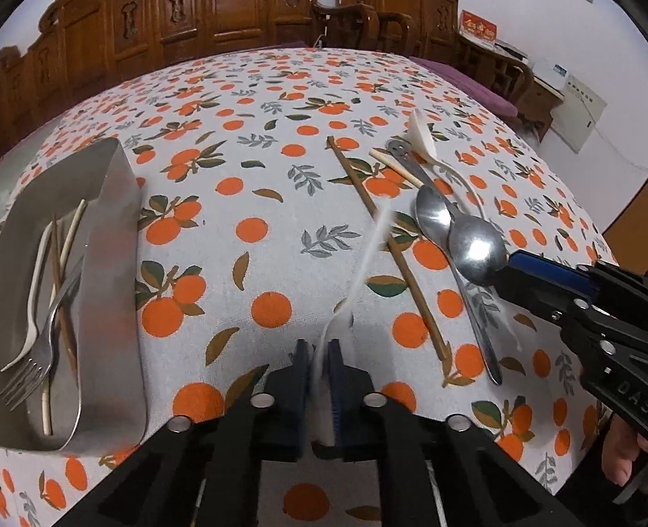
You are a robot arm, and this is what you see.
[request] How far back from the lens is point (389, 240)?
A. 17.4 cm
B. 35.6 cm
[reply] A
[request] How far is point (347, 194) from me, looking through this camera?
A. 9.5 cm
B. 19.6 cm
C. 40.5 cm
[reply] B
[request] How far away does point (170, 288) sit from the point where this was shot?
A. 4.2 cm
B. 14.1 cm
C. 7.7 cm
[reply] B
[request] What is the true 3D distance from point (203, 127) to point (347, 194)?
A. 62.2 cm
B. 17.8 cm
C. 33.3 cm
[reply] B
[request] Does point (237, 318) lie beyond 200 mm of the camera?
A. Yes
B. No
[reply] B
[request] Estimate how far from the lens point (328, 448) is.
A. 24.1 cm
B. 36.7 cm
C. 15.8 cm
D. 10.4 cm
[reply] D
